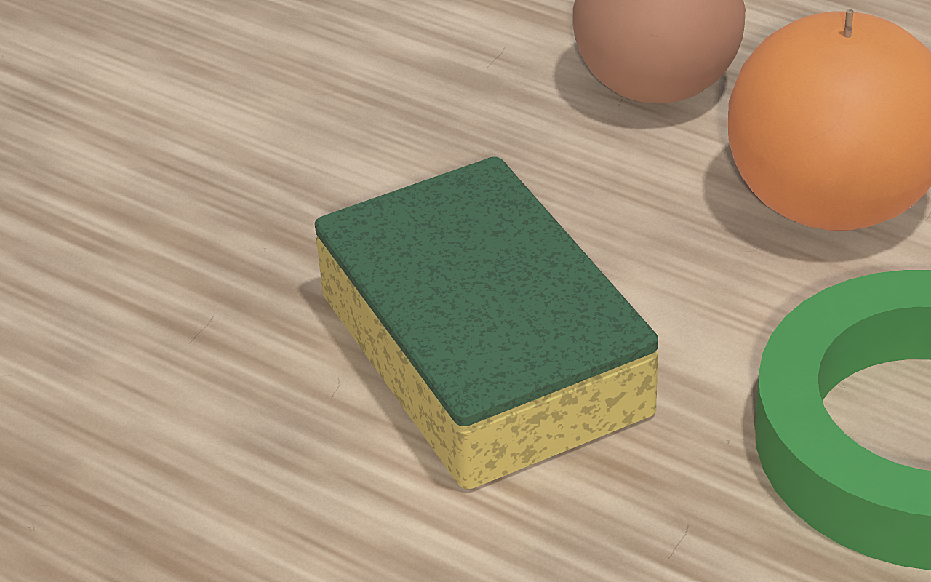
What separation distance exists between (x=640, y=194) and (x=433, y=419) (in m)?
0.154

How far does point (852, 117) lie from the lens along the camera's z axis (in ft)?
2.354

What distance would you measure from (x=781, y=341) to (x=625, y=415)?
5.6cm

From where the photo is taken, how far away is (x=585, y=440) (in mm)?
689

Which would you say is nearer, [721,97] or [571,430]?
[571,430]

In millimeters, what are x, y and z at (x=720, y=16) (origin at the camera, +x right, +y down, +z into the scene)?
(96, -103, 791)

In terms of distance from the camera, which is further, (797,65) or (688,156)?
(688,156)

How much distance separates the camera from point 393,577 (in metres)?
0.653

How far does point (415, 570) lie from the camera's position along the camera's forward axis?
0.654 m

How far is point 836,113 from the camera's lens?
718 millimetres

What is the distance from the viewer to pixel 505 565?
2.146ft

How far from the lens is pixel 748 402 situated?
2.308 ft

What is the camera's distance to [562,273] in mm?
703

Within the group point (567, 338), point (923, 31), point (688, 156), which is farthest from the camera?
point (923, 31)

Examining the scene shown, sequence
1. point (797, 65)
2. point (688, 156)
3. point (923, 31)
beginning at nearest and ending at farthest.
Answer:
point (797, 65) → point (688, 156) → point (923, 31)

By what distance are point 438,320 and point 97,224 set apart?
0.168 m

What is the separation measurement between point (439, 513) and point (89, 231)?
7.78 inches

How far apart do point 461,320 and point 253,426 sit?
80mm

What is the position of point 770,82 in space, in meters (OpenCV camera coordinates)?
(0.106, -0.072, 0.732)

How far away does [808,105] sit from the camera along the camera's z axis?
2.367 ft

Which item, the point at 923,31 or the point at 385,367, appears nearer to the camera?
the point at 385,367

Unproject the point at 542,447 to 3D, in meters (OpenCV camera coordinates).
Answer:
(0.025, 0.050, 0.681)

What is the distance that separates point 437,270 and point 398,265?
0.014 metres
